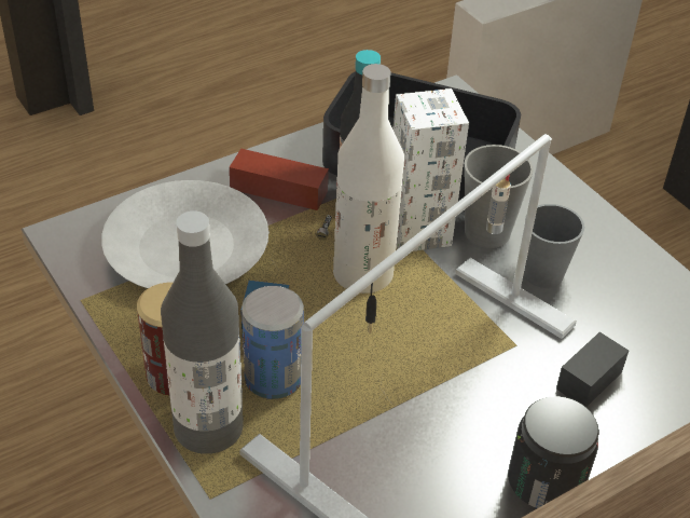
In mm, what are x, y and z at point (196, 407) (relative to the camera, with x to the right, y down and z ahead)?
(-152, 152, 1147)

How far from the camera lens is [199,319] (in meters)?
1.07

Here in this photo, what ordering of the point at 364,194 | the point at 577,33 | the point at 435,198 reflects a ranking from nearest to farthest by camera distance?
the point at 364,194 < the point at 435,198 < the point at 577,33

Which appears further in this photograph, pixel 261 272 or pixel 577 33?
pixel 577 33

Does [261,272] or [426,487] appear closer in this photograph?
[426,487]

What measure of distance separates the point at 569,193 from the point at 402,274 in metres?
0.29

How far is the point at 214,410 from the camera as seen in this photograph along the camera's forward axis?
1.15 m

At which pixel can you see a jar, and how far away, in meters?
[552,450], 1.105 meters

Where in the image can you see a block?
(278, 179)

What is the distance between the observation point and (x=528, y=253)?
1.38m

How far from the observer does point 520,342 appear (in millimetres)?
1337

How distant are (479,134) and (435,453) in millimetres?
561

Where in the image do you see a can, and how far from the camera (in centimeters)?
[272,341], 118.7 centimeters

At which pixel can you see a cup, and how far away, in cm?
(550, 255), 135.5 cm

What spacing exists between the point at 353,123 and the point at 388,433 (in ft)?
1.29

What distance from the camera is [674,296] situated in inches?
55.22

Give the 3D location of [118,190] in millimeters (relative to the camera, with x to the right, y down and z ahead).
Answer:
(-592, -179, 2919)

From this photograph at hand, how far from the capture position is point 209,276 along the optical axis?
41.64 inches

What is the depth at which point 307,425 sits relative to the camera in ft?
3.58

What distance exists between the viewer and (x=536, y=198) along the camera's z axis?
49.74 inches

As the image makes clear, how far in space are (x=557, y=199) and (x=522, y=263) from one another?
227mm
